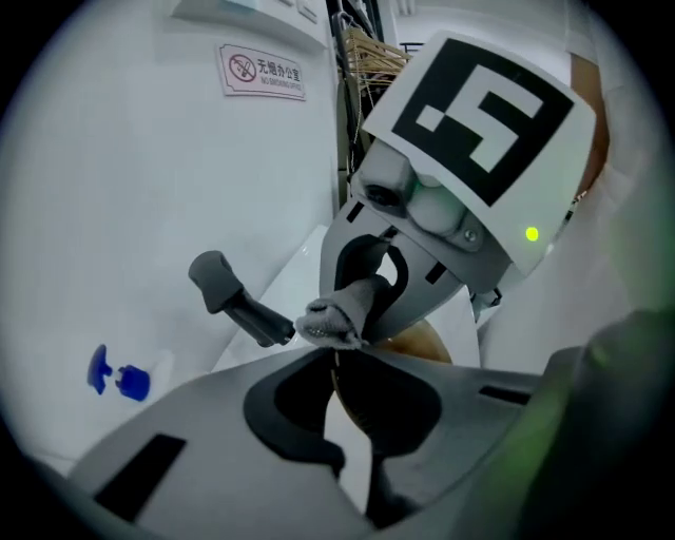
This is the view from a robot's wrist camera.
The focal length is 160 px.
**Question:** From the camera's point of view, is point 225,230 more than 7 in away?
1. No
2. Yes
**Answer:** 2

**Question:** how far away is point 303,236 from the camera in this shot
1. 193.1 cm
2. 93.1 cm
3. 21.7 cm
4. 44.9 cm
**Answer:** 4

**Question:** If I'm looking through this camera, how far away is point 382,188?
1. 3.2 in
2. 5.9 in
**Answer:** 1

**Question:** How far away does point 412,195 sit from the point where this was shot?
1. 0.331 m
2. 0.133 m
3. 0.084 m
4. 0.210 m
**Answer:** 3

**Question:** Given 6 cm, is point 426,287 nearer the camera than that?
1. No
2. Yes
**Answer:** 1

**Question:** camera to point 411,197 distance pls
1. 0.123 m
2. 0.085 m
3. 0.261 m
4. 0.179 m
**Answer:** 2

